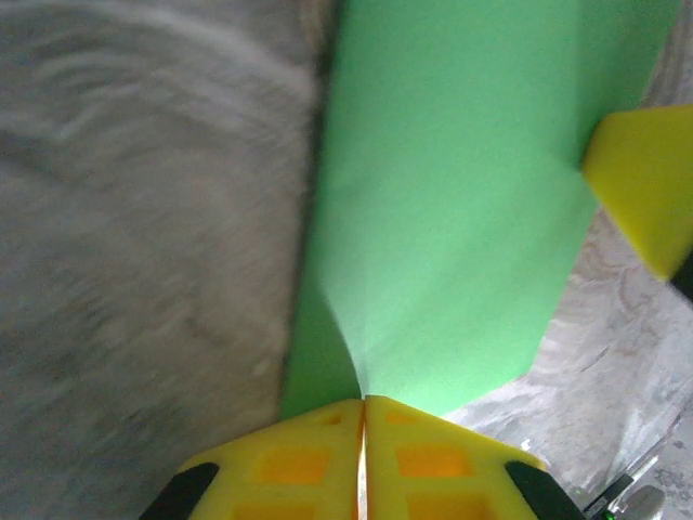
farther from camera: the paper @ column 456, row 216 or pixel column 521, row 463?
The paper @ column 456, row 216.

